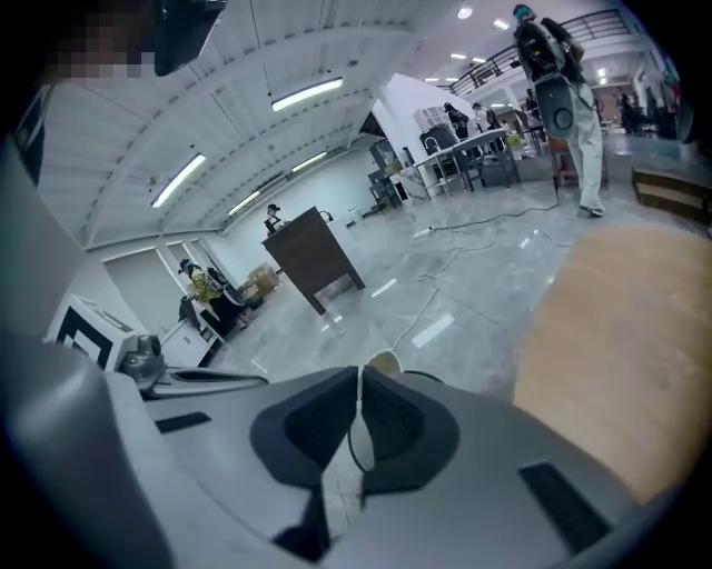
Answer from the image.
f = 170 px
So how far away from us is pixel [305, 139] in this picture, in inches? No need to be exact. The camera is 131 inches from pixel [305, 139].
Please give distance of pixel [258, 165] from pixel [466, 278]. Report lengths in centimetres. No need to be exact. My estimate is 487 centimetres.
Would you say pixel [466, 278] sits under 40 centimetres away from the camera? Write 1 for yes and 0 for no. 0
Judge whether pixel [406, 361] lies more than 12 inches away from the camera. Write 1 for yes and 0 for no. 1
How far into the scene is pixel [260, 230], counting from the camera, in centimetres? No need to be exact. The camera is 487 centimetres from pixel [260, 230].
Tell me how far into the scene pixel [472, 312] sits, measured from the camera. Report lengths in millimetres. 664 millimetres, roughly.
